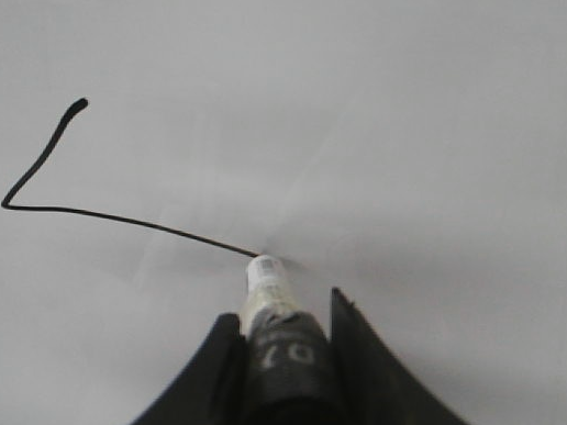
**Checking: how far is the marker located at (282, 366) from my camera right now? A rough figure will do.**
4in.

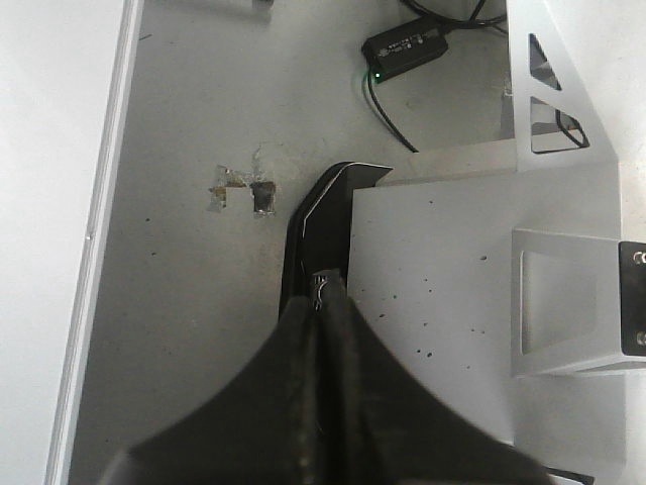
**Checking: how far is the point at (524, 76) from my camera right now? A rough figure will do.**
18in.

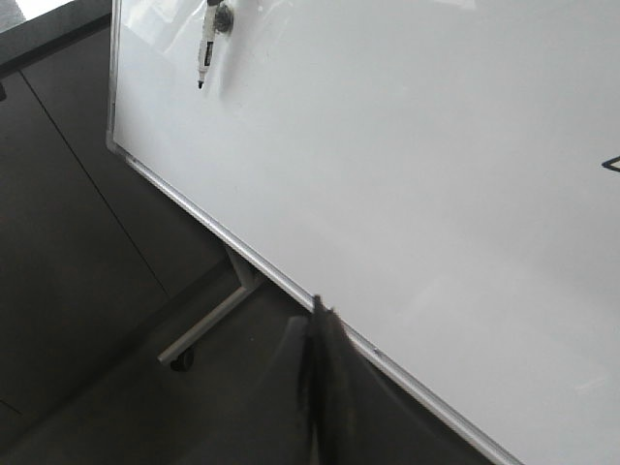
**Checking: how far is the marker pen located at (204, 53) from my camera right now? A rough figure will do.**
22in.

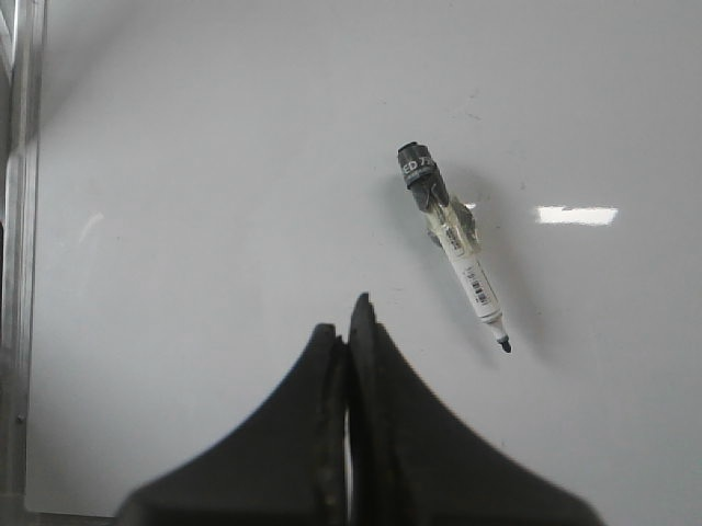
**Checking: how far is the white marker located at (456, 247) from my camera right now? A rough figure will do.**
13in.

